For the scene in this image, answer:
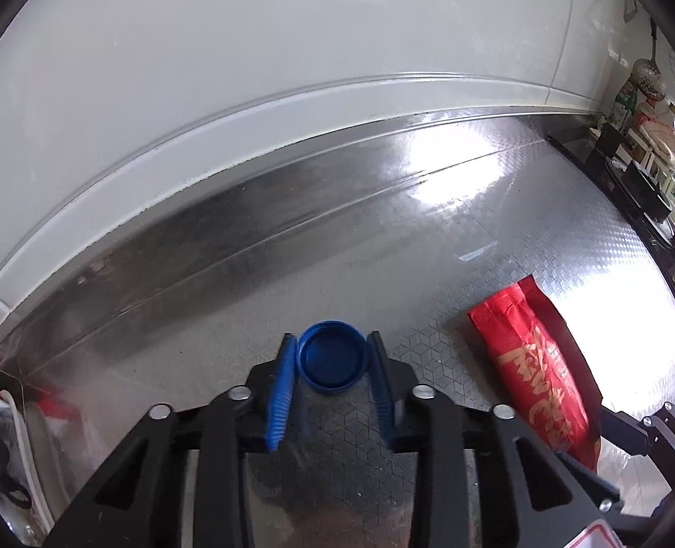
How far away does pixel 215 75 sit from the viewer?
0.094 meters

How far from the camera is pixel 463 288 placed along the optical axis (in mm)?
145

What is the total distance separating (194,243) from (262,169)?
0.200ft

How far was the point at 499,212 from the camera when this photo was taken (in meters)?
0.179

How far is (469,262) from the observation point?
154 millimetres

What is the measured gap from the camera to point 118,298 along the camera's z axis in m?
0.136

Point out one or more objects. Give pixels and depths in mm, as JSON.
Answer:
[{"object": "blue cap", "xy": [332, 359], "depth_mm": 106}, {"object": "shiny metal table", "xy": [488, 231], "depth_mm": 168}, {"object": "white wall", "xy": [289, 73], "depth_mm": 113}]

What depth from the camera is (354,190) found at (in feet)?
0.590

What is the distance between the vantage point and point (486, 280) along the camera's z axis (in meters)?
0.147

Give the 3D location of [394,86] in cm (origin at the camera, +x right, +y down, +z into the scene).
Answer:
(3.9, -12.5, 14.7)

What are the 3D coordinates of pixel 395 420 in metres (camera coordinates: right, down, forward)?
(0.016, 0.041, 0.066)

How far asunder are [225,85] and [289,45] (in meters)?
0.038

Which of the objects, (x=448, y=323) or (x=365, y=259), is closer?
(x=448, y=323)

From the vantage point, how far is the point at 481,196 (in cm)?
18.7

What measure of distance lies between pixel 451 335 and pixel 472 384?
2.8cm

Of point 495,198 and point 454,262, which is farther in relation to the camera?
point 495,198

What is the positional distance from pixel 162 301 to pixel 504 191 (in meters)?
0.269
